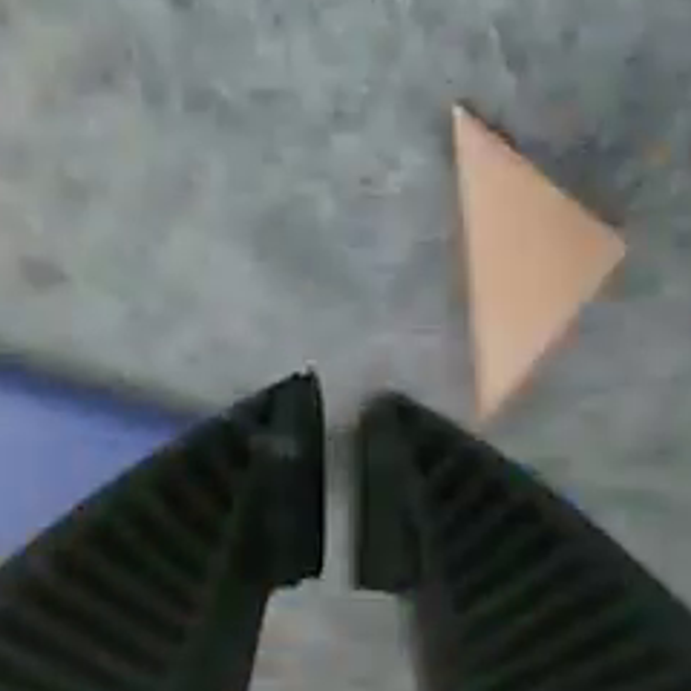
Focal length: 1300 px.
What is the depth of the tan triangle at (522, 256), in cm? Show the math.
Physical size ≈ 2.5 cm
Opposite edges: (465, 262), (626, 247)
Size in pixels = √((626 - 465)² + (262 - 247)²) = 162 px
Depth = focal length · physical size / size in pixels = 1300 · 2.5 / 162 = 20.1 cm
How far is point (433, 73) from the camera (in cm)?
20.0
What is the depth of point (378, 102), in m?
0.200
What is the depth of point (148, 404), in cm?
20.0
